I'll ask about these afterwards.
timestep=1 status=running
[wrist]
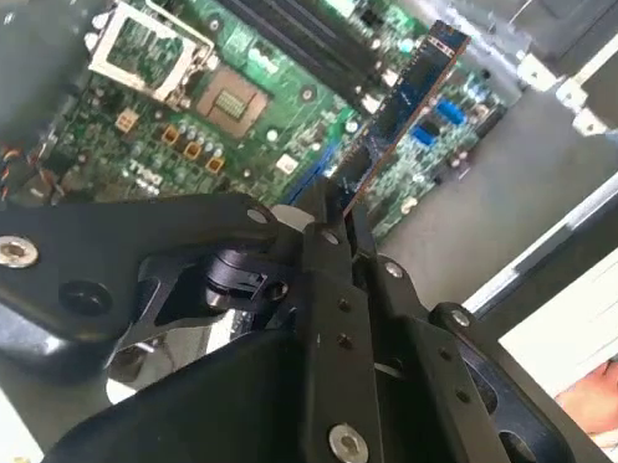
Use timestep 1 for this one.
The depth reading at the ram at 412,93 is five inches.
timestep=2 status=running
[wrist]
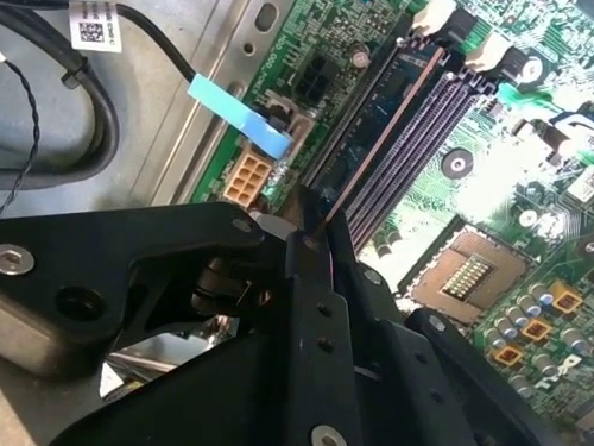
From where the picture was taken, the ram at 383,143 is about six inches away.
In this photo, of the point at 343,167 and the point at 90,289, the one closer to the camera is the point at 90,289.
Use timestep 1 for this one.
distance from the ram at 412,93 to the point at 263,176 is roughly nine inches
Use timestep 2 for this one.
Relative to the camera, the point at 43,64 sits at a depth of six inches.
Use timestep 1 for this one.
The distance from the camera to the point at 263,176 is fourteen inches.
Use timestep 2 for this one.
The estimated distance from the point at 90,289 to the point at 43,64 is five inches.
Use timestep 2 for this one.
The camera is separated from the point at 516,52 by five inches.
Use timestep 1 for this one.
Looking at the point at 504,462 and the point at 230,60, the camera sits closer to the point at 504,462.
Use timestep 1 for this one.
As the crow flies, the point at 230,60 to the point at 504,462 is twelve inches.
